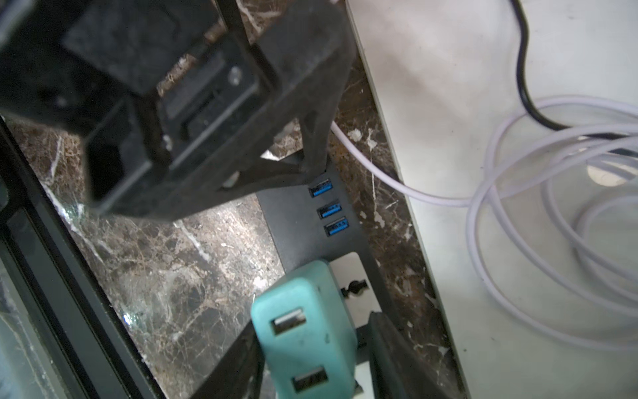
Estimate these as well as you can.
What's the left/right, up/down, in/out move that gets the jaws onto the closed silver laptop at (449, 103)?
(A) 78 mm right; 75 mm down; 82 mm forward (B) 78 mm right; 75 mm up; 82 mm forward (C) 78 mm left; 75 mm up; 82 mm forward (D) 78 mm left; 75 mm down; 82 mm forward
B
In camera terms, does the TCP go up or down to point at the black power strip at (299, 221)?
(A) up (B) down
A
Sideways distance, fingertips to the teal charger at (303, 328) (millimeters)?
5 mm left
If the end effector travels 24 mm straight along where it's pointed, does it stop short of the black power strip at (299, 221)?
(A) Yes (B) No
A
